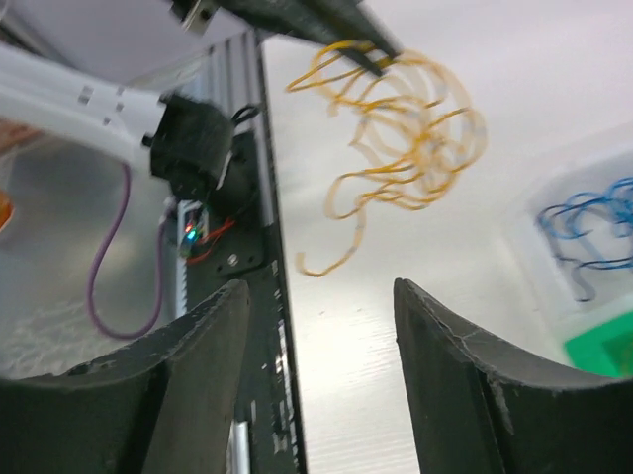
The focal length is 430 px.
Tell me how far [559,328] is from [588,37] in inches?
13.29

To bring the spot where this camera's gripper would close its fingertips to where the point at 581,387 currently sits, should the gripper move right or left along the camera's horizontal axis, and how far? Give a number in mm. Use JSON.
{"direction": "right", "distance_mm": 25}

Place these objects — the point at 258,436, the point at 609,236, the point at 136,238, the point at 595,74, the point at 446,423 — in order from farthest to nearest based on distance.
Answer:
the point at 136,238 > the point at 595,74 > the point at 258,436 > the point at 609,236 > the point at 446,423

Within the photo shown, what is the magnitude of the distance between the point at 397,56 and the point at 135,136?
31.0 centimetres

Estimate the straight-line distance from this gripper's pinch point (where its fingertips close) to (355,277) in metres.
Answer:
0.29

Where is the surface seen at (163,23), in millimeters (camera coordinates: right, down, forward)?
(-231, -324, 647)

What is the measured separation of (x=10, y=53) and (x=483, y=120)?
18.05 inches

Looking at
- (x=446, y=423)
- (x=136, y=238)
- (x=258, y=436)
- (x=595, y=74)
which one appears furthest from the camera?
(x=136, y=238)

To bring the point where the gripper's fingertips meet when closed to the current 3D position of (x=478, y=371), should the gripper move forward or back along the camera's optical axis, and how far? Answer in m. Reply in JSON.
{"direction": "back", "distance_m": 0.079}

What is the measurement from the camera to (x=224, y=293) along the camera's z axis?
0.13 meters

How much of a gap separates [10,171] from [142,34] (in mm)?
334

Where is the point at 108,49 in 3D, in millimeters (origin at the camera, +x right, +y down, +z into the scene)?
(-327, -294, 673)

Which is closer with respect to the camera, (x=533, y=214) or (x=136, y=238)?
(x=533, y=214)

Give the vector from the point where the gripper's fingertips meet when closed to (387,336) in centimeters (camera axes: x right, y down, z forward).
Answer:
(6.6, 7.6, 25.0)

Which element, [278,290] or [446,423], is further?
[278,290]

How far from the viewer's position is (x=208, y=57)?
26.80 inches

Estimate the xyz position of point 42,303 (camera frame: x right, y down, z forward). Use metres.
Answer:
(-0.366, 0.089, 0.572)

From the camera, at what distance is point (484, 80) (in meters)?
0.48

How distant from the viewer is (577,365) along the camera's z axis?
31.0 centimetres

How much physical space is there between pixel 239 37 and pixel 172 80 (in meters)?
0.13

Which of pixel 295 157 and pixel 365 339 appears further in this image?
pixel 295 157

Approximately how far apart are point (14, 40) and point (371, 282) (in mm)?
610

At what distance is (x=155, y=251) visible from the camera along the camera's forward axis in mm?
541

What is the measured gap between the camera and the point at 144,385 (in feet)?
0.21

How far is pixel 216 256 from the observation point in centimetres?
50.0

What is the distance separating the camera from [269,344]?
17.14 inches

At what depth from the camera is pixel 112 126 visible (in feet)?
1.27
